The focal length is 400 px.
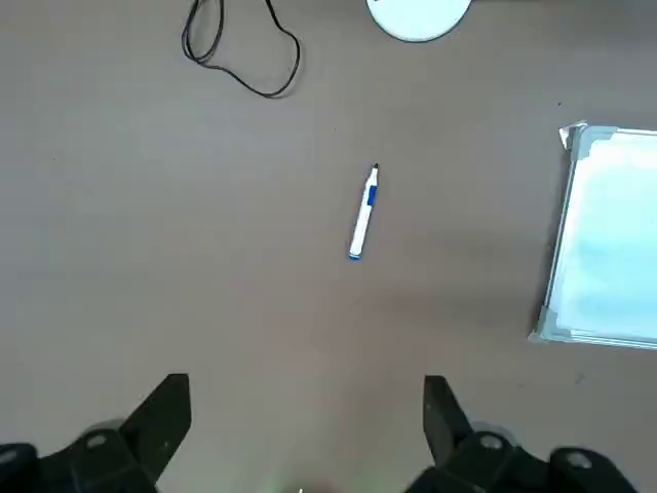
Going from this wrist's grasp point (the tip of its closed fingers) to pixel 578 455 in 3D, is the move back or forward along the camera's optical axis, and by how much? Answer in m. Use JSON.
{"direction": "back", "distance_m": 0.066}

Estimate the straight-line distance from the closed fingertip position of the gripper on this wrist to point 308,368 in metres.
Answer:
0.469

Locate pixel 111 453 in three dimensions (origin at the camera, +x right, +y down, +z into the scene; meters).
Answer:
(-0.051, 0.046, 0.091)

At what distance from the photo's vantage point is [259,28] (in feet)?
1.756

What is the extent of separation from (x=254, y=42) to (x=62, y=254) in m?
0.426

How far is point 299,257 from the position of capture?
1.908ft

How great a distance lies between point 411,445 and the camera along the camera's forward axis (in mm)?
616

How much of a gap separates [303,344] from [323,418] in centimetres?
12.5

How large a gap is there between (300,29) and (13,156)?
1.510ft

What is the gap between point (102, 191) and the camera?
1.921 ft

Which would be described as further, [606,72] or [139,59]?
[139,59]

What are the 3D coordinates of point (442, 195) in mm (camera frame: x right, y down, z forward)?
(157, -79, 555)

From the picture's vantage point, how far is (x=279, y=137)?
0.557 metres

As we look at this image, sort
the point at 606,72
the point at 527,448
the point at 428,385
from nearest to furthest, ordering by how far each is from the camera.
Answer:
the point at 428,385 < the point at 606,72 < the point at 527,448

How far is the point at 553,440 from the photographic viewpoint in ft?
1.971

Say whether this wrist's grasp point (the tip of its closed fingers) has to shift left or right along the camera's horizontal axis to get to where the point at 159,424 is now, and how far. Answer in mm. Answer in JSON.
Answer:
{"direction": "left", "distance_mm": 42}

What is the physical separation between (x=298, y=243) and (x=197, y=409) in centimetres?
31.4

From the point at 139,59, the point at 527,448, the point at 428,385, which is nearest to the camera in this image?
the point at 428,385

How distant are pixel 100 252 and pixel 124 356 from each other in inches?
6.66

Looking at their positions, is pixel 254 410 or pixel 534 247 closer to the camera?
pixel 534 247

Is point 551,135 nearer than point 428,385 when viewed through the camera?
No

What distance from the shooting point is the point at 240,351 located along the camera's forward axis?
61.0 centimetres

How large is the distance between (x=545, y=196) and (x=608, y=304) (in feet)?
0.577

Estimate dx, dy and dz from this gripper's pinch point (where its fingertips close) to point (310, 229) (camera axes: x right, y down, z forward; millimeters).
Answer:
(-20, -83, 418)

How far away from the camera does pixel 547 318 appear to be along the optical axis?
559 millimetres

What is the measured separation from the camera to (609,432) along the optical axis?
59.4 centimetres

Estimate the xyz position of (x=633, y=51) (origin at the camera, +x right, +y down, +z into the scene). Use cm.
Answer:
(39.0, -25.7, 50.8)
